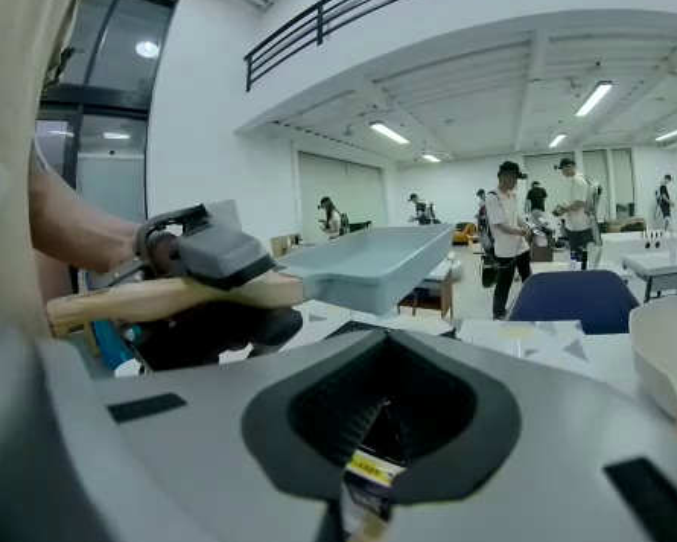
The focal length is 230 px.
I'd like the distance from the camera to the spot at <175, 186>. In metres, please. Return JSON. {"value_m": 2.54}
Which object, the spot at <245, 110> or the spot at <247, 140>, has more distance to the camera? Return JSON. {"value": "spot at <247, 140>"}
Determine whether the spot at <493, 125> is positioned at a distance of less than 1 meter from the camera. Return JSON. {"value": false}
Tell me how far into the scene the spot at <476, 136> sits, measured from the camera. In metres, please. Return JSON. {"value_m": 3.68}
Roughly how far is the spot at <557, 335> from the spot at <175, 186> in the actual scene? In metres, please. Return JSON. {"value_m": 3.50}
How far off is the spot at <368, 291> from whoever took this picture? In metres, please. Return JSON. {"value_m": 0.19}
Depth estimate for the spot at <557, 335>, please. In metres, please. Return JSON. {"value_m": 0.34}
